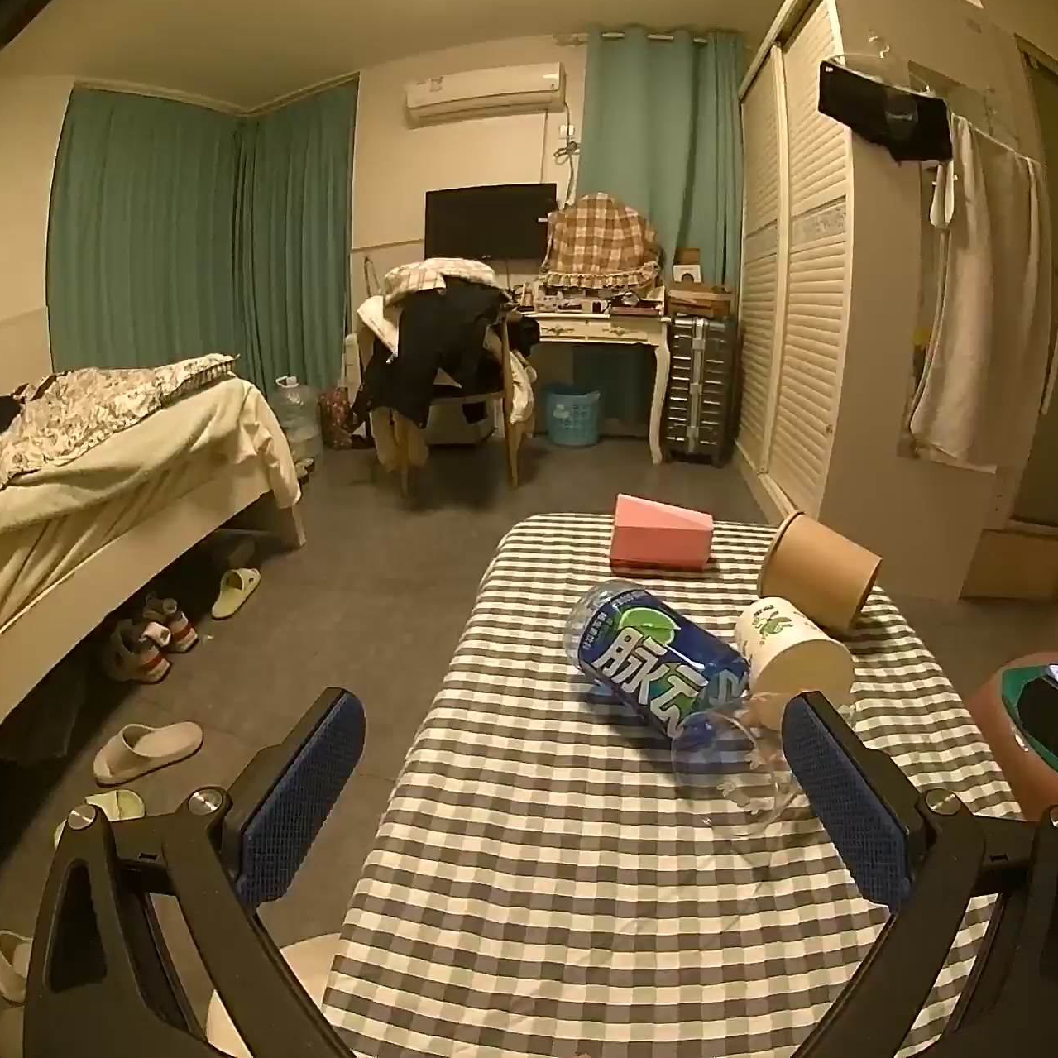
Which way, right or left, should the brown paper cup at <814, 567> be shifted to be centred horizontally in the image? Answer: Left
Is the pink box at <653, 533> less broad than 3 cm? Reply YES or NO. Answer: NO
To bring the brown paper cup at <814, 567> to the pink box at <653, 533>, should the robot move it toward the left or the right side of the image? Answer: Left
